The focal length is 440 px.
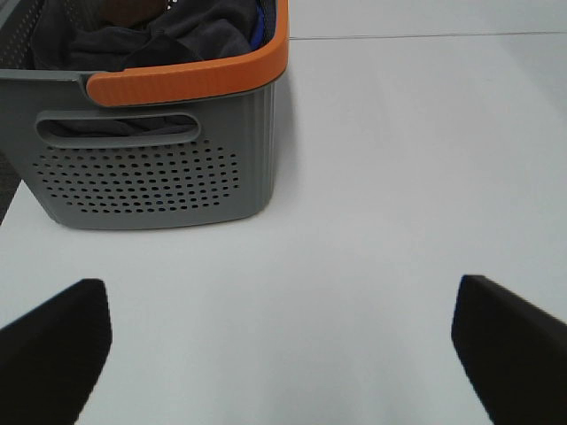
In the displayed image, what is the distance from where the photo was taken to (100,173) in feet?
1.215

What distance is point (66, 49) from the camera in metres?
0.511

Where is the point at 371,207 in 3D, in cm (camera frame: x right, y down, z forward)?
(9.6, 1.5, 46.7)

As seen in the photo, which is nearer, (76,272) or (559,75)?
(76,272)

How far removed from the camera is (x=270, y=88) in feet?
1.123

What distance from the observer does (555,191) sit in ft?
1.588

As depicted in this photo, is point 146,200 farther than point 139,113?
Yes

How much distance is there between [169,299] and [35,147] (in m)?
0.167

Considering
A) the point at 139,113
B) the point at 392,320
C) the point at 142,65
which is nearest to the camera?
the point at 139,113

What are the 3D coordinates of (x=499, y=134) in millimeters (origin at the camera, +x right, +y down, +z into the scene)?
(271, -74, 549)

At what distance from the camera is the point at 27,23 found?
0.455m

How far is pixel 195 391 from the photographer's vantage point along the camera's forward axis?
34.1cm

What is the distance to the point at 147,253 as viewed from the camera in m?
0.426

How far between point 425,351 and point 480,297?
0.284m

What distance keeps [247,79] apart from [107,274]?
23.2 centimetres

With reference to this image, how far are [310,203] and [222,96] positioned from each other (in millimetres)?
191

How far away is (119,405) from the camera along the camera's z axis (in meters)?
0.334

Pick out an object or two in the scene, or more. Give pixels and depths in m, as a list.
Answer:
- grey basket [151,178]: 0.379 m
